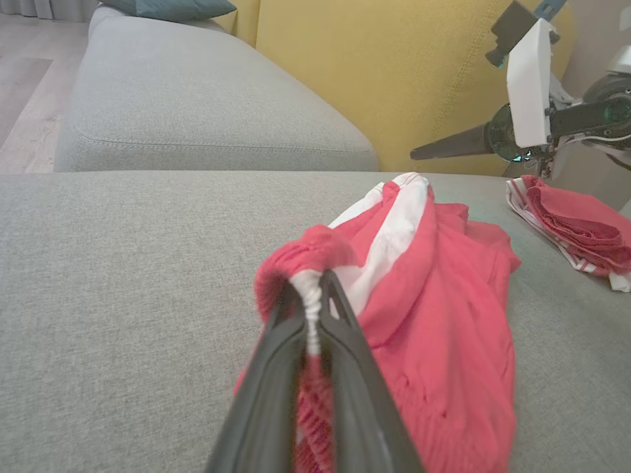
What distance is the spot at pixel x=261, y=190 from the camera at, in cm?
33.3 cm.
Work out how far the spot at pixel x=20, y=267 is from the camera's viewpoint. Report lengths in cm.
18.7 cm.
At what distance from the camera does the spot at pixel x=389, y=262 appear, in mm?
195 mm.
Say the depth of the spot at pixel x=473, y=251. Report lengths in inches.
10.1 in.
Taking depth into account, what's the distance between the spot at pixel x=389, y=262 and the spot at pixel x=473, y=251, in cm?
10.1 cm.
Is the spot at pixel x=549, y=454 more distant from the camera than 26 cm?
Nope.
